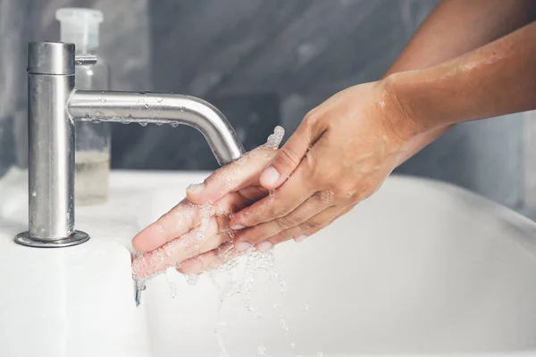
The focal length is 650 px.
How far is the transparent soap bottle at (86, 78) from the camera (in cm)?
76.2
